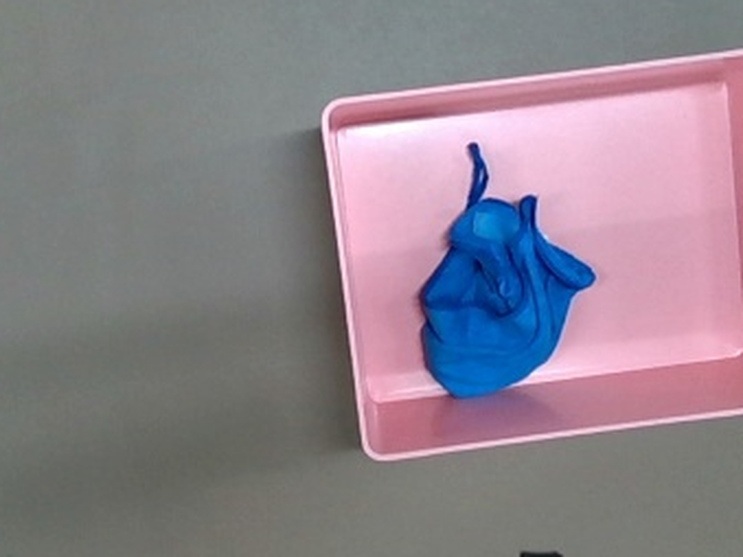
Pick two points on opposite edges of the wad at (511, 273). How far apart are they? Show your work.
Real size ≈ 15.5 cm
Opposite edges: (470, 397), (536, 199)
Apparent size = √((536 − 470)² + (397 − 199)²) = 209 px
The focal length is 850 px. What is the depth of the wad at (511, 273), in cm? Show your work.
Distance from the camera = focal length × real size ÷ apparent size = 850 × 15.5 ÷ 209 = 63.0 cm
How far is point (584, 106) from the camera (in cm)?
63.4
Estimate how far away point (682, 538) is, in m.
0.681
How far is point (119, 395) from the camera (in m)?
0.664
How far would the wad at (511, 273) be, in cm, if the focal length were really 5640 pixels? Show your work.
Distance from the camera = focal length × real size ÷ apparent size = 5640 × 15.5 ÷ 209 = 418.3 cm
